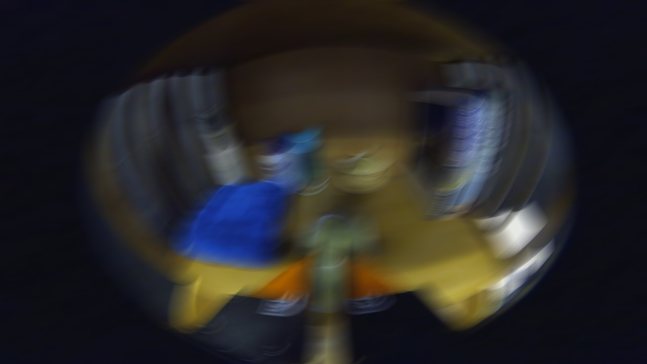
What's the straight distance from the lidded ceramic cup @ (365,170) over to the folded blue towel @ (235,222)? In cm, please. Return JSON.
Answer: {"answer_cm": 23.8}
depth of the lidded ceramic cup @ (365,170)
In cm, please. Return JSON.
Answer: {"answer_cm": 29.7}
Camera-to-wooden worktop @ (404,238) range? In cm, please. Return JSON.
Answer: {"answer_cm": 22.5}
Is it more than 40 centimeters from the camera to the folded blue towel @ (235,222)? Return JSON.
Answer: {"answer": false}
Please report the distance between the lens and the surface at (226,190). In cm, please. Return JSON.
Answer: {"answer_cm": 27.0}
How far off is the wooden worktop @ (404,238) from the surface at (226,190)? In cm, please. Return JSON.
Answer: {"answer_cm": 32.2}
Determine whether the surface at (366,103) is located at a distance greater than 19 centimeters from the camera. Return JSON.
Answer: {"answer": true}
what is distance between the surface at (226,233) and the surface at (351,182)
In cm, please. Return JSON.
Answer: {"answer_cm": 25.6}
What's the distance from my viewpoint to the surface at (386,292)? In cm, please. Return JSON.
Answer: {"answer_cm": 6.8}
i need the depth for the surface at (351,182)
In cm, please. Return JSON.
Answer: {"answer_cm": 34.3}
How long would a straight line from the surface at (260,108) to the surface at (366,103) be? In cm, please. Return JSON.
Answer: {"answer_cm": 23.3}
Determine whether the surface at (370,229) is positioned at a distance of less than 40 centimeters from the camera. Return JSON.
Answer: {"answer": true}
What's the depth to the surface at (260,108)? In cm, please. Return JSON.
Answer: {"answer_cm": 31.2}
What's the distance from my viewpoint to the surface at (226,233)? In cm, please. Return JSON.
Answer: {"answer_cm": 18.2}
